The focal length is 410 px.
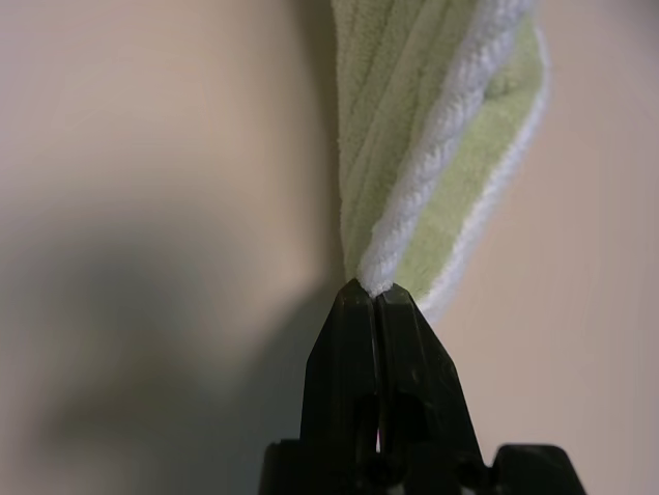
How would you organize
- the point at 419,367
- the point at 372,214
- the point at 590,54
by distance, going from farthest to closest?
1. the point at 590,54
2. the point at 372,214
3. the point at 419,367

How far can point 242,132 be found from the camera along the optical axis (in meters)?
0.13

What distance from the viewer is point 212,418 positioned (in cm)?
10.6

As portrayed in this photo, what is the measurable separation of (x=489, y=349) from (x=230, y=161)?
0.11 m

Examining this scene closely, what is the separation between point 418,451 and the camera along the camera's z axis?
62 mm

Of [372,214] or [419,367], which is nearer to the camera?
[419,367]

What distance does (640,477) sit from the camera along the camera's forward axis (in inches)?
5.60

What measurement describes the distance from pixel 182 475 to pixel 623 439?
14.8 cm

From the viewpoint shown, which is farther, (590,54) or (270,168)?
(590,54)

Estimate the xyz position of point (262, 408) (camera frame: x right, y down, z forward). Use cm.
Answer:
(-1.8, 4.3, 11.0)

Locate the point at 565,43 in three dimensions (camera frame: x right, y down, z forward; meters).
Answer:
(0.123, -0.107, 0.214)

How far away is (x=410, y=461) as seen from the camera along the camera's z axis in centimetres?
6.1

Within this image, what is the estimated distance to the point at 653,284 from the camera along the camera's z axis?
0.18 metres

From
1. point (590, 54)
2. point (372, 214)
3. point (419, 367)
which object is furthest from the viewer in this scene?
point (590, 54)

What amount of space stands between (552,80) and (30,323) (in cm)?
23.0

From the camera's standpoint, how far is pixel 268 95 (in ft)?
0.45

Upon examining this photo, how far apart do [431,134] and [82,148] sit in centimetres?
9.4

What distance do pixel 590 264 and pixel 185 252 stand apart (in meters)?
0.16

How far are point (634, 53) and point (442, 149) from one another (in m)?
0.22

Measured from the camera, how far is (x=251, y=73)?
0.14 m

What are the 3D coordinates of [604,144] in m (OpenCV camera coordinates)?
(0.133, -0.049, 0.197)

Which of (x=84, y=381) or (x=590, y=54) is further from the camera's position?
(x=590, y=54)

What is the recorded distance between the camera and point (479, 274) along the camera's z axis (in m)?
0.15
